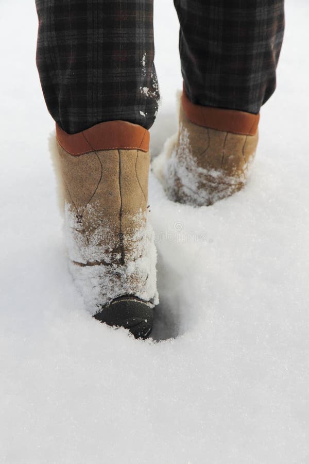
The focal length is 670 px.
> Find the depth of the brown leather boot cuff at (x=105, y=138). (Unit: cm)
About 93.7 cm
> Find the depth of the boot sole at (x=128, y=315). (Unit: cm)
About 97.9 cm
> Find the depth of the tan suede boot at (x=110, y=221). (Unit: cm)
About 96.8 cm
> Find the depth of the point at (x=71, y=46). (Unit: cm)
About 90.4 cm
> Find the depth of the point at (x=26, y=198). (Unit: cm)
About 120.8 cm
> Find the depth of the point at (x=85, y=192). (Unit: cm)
About 96.9 cm
